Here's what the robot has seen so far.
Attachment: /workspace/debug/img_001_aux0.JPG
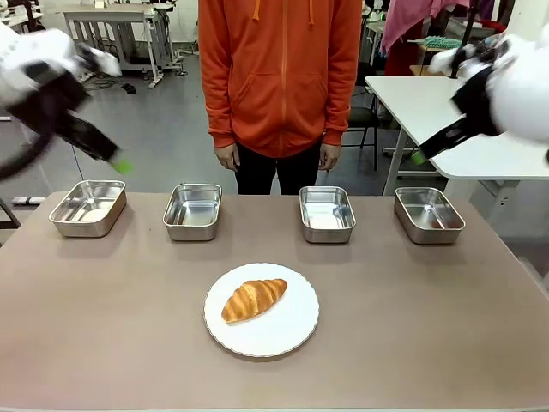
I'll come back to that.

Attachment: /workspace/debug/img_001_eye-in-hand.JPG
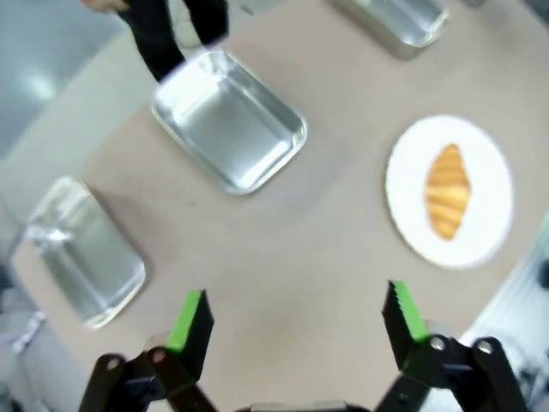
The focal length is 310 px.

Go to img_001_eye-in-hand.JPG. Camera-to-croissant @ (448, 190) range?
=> 36.6 centimetres.
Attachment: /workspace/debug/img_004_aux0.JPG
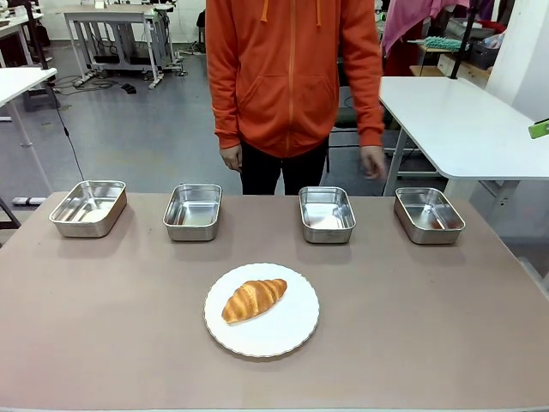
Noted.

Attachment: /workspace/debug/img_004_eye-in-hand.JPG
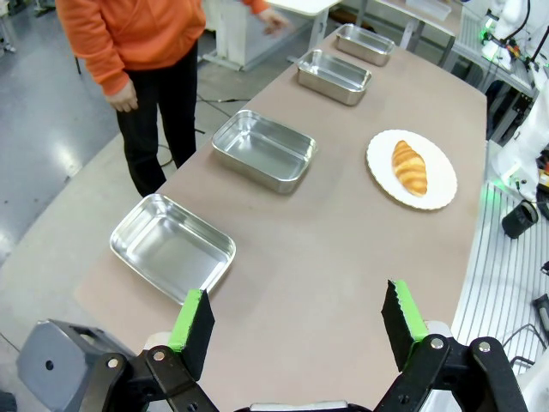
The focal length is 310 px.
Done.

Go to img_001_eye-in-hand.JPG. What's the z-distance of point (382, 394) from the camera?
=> 38.8 centimetres.
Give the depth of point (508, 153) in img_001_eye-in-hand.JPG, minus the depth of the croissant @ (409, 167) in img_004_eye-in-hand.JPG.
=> -17.6 centimetres.
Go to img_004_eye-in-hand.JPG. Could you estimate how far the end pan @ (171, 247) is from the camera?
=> 50.4 centimetres.
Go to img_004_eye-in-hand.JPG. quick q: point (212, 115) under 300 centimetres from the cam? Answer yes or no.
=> Yes.
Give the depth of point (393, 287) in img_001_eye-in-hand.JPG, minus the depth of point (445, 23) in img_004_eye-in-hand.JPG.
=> -127.0 centimetres.
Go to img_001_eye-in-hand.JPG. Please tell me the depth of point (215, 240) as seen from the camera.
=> 40.2 centimetres.
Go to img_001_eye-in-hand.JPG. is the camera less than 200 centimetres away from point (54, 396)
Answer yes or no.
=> Yes.
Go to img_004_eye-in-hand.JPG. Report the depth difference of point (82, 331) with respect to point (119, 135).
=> -86.3 centimetres.
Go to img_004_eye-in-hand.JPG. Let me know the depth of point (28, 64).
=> 224.1 centimetres.
